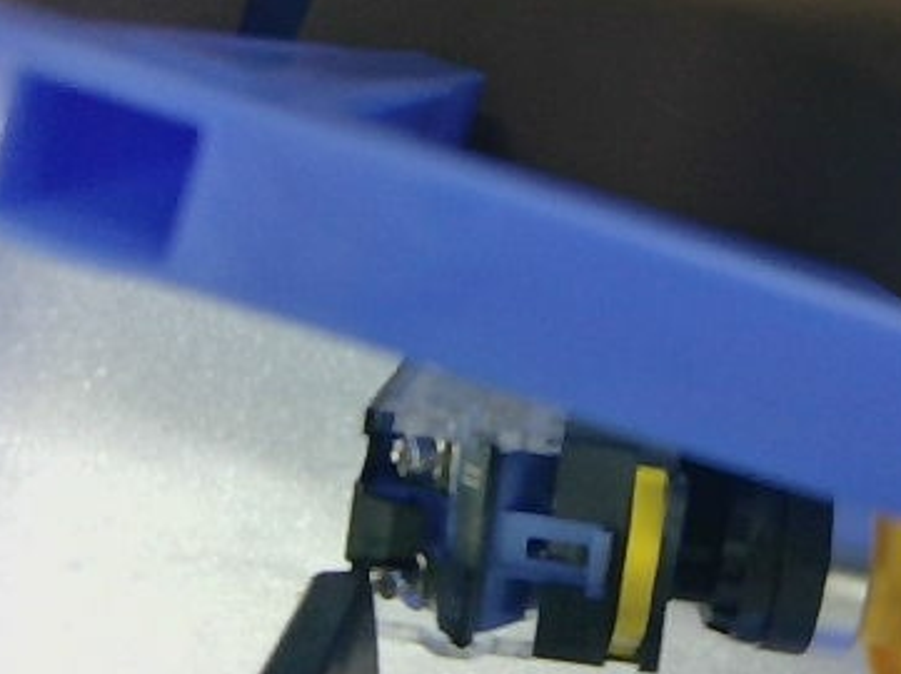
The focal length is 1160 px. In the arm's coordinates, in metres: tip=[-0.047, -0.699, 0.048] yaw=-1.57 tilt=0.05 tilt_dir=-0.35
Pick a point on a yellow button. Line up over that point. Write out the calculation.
Yellow button: at (617, 540)
Going straight down, the gripper lands at: (713, 596)
Gap right in the picture ≈ -0.013 m
Gap up in the picture ≈ 0.014 m
Picture right, in the arm's axes = (cos(yaw), sin(yaw)) = (cos(-1.57), sin(-1.57)) = (0.001, -1.000)
Picture up, in the arm's axes = (-sin(yaw), cos(yaw)) = (1.000, 0.001)
Move = gap right × picture right + gap up × picture up = -0.013 × (0.001, -1.000) + 0.014 × (1.000, 0.001) = (0.014, 0.013) m
New position = tip + move = (-0.047, -0.699) + (0.014, 0.013) = (-0.033, -0.686) m
Distance to move = √(0.014² + 0.013²) = 0.019 m
Lined up before the move (within 0.02 m)? 0.019 < 0.02, so yes
